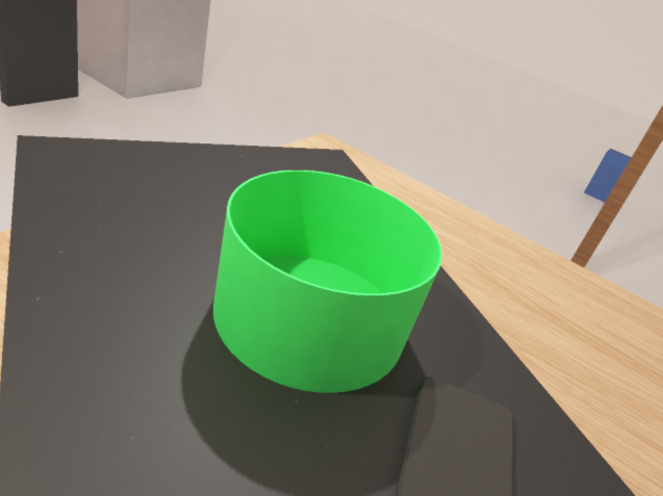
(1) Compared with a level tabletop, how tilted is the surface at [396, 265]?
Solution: Roughly 89°
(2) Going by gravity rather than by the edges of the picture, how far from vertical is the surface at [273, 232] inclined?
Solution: Roughly 1°
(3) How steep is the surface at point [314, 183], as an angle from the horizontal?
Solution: Roughly 90°
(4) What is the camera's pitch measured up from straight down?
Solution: Roughly 57°
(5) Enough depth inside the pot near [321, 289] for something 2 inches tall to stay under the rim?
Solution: Yes
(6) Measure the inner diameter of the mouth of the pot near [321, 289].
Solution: Roughly 6 inches
